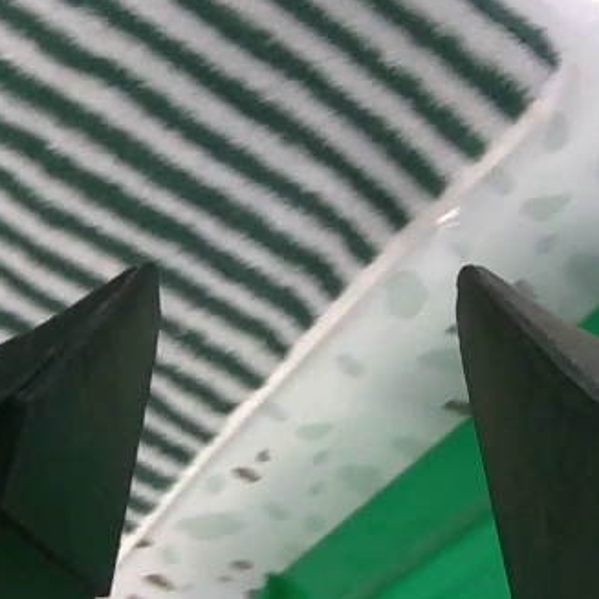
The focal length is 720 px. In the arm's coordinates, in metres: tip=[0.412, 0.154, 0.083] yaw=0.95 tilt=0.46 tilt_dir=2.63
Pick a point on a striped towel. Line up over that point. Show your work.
Striped towel: pixel (61, 26)
Spot straight below the gripper: (321, 155)
Offset right in the image: about -0.073 m
Offset up in the image: about 0.038 m
Image right, in the arm's axes = (cos(yaw), sin(yaw)) = (cos(0.95), sin(0.95)) = (0.582, 0.813)
Image up, in the arm's axes = (-sin(yaw), cos(yaw)) = (-0.813, 0.582)
Move = offset right * image right + offset up * image up = -0.073 * (0.582, 0.813) + 0.038 * (-0.813, 0.582) = (-0.073, -0.037) m
Goal = tip + move = (0.412, 0.154) + (-0.073, -0.037) = (0.339, 0.117) m
Length of the move = sqrt((-0.073)^2 + (-0.037)^2) = 0.082 m
Already lined up (within 0.02 m)? 0.082 >= 0.02, so no
